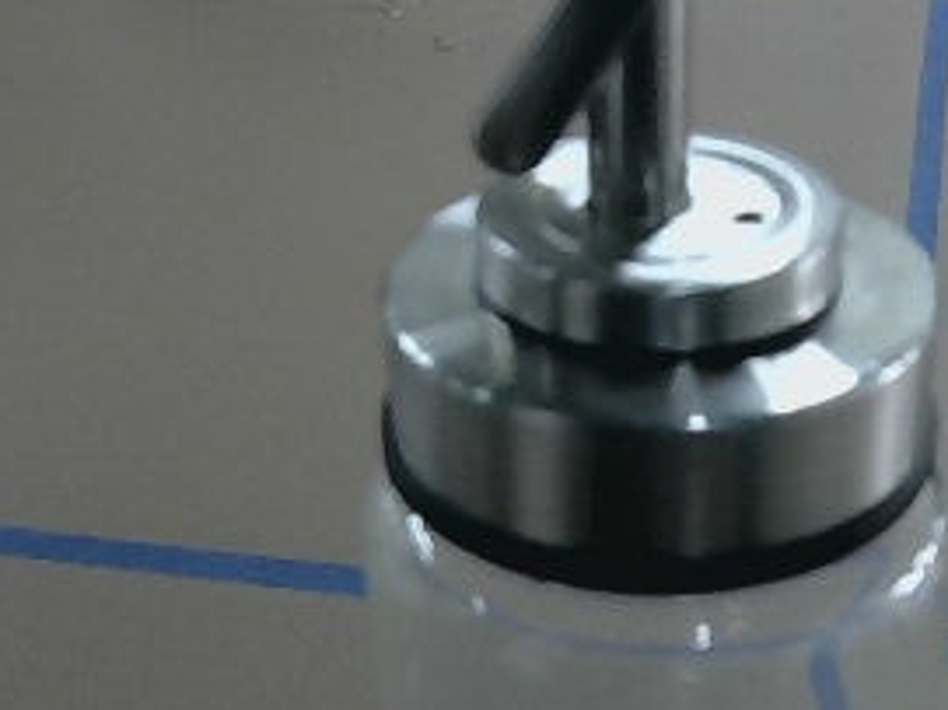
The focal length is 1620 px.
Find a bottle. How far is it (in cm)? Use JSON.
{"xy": [655, 540], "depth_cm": 13.3}
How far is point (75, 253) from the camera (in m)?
0.49
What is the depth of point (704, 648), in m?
0.14
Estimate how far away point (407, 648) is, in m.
0.15
